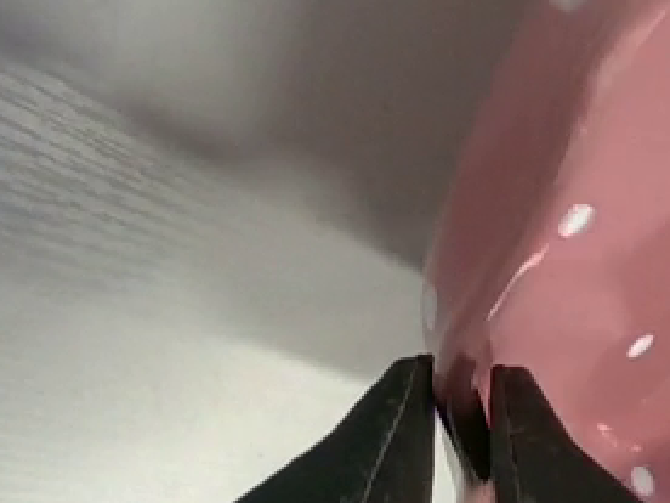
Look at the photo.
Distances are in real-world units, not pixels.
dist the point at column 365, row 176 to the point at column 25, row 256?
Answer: roughly 65 mm
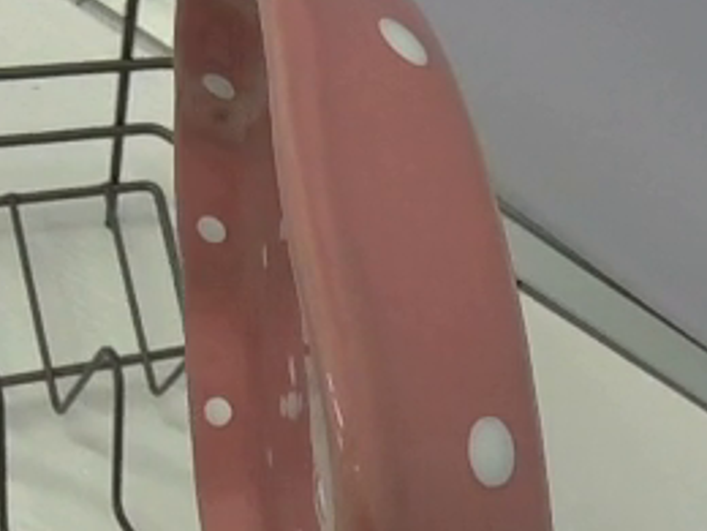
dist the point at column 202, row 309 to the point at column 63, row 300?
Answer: roughly 129 mm
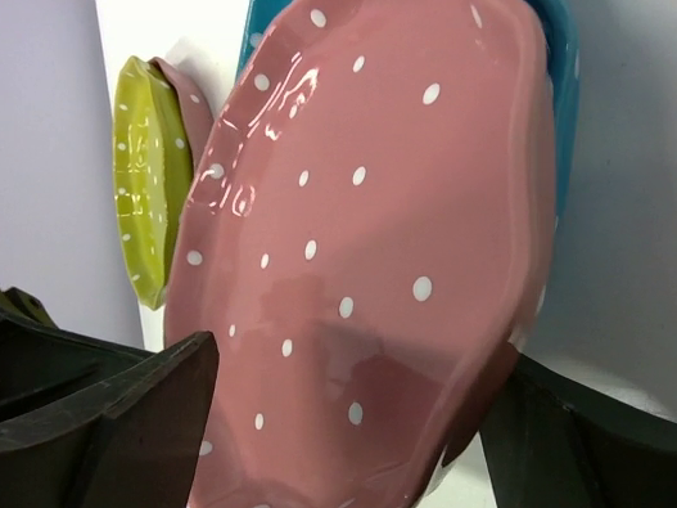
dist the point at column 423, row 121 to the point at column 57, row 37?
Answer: roughly 659 mm
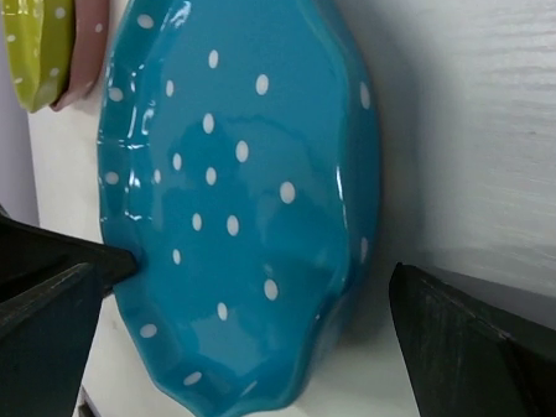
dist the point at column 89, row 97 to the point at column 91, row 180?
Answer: roughly 71 mm
